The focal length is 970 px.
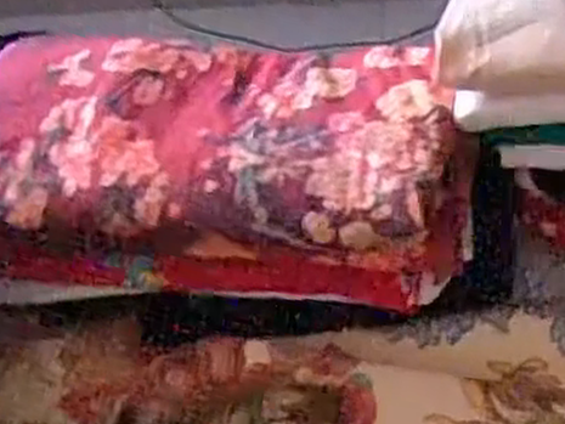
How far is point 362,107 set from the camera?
56.4 centimetres

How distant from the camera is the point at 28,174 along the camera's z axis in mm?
571

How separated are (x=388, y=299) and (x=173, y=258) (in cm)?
12.4

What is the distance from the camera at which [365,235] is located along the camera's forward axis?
0.503m

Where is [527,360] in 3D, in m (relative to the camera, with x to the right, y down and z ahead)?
(0.144, 0.088, 0.563)

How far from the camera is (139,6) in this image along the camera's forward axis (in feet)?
5.044

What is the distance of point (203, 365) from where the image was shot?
0.592m

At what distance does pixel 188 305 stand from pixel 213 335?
26 millimetres

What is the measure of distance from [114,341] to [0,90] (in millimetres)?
170

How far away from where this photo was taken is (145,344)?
0.613 metres

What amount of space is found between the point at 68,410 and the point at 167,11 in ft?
3.388

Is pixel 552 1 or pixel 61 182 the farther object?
pixel 61 182

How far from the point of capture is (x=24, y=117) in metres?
0.589

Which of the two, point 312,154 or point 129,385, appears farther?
point 129,385

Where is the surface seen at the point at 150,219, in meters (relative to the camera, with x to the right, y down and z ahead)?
(-0.072, 0.004, 0.541)

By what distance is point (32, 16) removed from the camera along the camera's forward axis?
156.4cm

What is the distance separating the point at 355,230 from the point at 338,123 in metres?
0.078

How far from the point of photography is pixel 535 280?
58.6 cm

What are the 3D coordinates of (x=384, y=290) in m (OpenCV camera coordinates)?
(0.057, 0.044, 0.543)

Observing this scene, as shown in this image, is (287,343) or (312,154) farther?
(287,343)

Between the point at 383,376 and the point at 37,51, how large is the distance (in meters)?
0.310
